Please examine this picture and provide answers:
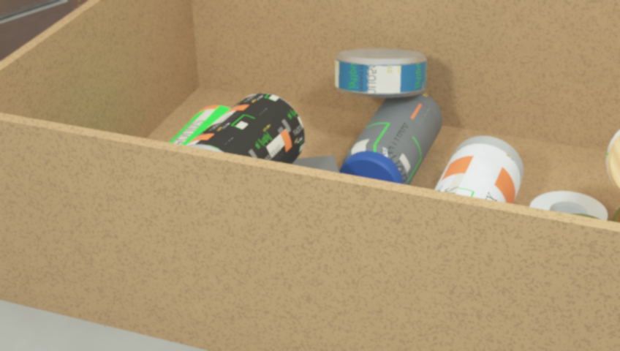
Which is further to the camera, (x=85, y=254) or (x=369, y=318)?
(x=85, y=254)

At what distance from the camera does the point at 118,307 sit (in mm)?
814

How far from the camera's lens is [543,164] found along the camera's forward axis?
101.7 cm

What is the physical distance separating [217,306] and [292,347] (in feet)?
0.203

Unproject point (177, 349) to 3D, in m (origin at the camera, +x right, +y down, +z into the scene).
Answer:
(-0.100, 0.131, 0.803)

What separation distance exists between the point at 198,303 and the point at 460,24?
40.8 cm

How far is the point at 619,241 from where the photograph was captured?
0.628m

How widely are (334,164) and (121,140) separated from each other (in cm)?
22.3

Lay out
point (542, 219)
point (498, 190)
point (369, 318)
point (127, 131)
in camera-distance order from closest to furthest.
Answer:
1. point (542, 219)
2. point (369, 318)
3. point (498, 190)
4. point (127, 131)

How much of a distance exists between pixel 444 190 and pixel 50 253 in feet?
1.031

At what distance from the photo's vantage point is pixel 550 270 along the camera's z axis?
656mm

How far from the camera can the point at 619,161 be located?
0.734 metres

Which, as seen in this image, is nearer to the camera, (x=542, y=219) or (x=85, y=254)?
(x=542, y=219)

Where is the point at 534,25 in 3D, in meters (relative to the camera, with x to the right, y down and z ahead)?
(0.209, -0.140, 0.998)

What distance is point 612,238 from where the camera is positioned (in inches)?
24.76

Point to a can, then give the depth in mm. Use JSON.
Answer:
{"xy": [380, 72], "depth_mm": 960}

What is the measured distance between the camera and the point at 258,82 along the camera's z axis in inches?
44.96

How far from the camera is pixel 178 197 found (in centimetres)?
73.7
